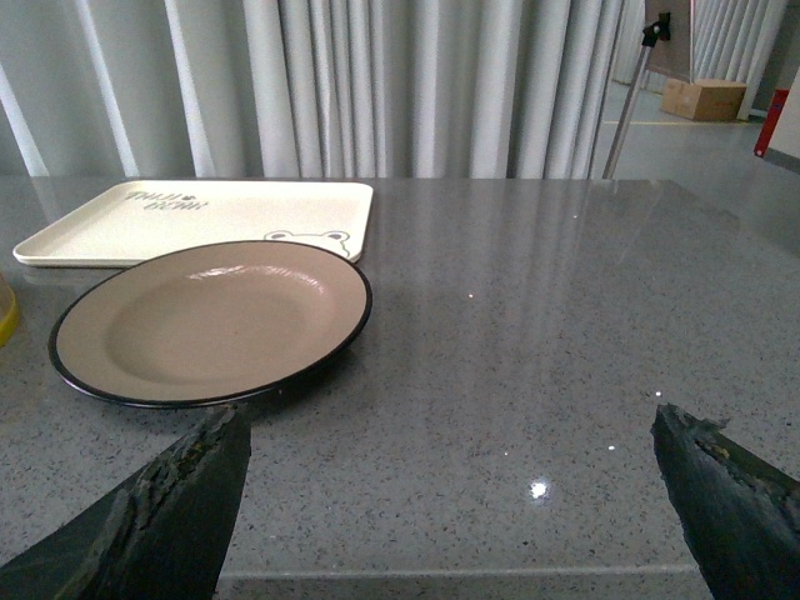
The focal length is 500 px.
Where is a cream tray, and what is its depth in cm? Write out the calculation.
Position in the image: (188, 220)
Edges: (53, 223), (368, 223)
Size in the image = 368 − 53 = 315 px
True size ≈ 38.0 cm
Depth = focal length × true size / size in the image = 500 × 38.0 / 315 = 60.3 cm
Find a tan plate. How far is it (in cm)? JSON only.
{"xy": [211, 318], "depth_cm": 40.5}
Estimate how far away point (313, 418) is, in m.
0.331
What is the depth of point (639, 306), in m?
0.464
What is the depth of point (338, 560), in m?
0.243
